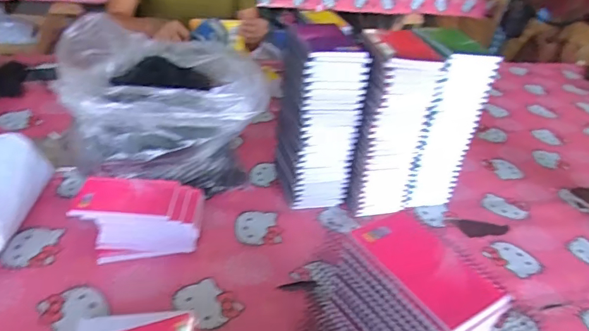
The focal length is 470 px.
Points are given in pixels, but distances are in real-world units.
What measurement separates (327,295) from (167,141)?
1.164ft

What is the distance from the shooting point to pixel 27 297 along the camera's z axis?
22.84 inches

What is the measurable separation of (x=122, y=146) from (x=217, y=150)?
15.2 centimetres

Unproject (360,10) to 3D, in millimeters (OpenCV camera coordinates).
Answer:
(341, -800, 2406)

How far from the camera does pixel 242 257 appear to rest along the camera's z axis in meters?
0.680

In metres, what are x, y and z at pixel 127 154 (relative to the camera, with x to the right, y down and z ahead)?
(-0.244, -0.016, 0.684)

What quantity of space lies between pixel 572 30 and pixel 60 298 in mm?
2296

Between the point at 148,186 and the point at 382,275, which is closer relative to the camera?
the point at 382,275

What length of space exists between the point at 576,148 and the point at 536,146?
101 millimetres

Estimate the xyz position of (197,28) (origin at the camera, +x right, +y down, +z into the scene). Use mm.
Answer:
(-241, -340, 1159)

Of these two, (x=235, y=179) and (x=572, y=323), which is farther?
(x=235, y=179)

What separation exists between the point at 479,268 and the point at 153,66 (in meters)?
0.585

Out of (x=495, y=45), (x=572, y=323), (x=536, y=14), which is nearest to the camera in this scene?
(x=572, y=323)

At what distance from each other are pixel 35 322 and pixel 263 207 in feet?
1.184

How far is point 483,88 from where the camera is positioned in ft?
2.326

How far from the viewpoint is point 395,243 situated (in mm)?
449

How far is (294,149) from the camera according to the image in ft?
2.431

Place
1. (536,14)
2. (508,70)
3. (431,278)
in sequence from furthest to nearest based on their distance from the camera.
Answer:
(536,14) → (508,70) → (431,278)

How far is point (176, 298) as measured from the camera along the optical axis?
605 mm

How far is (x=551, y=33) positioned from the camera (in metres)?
2.298

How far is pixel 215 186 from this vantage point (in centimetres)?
78.1

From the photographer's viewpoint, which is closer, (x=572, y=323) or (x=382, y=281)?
(x=382, y=281)

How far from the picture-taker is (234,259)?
67.1 centimetres
